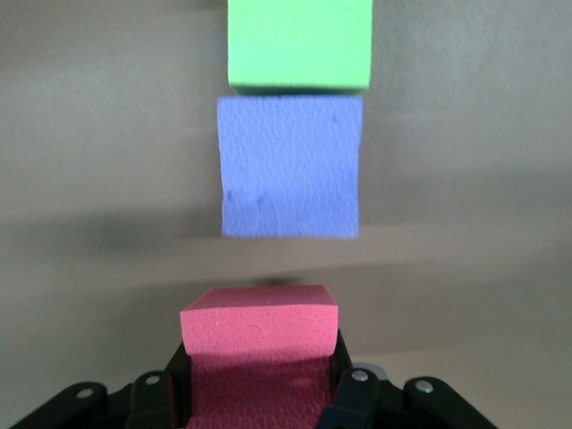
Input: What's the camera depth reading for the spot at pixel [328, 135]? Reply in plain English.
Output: Estimated at 14.1 centimeters.
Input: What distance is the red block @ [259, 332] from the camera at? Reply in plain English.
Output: Estimated at 12.5 centimeters.
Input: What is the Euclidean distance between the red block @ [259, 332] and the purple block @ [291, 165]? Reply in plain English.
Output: roughly 6.7 centimeters
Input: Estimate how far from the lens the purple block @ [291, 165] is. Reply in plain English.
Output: I'd say 14.4 centimeters.
